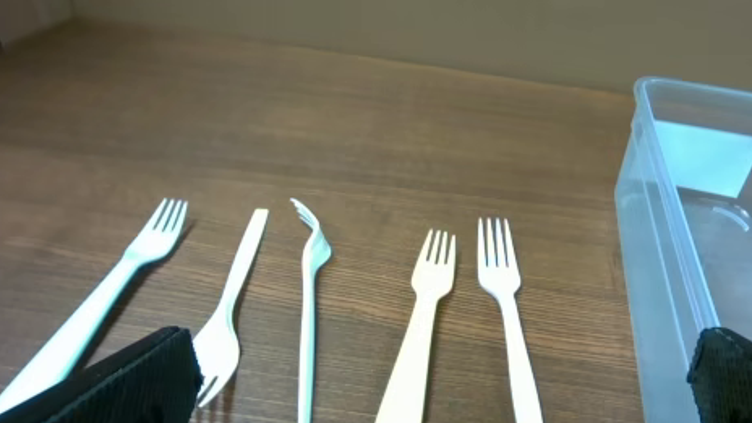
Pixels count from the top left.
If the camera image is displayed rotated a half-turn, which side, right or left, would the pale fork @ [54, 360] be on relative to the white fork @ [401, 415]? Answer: right
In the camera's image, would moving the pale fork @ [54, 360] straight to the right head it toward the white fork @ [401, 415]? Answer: yes
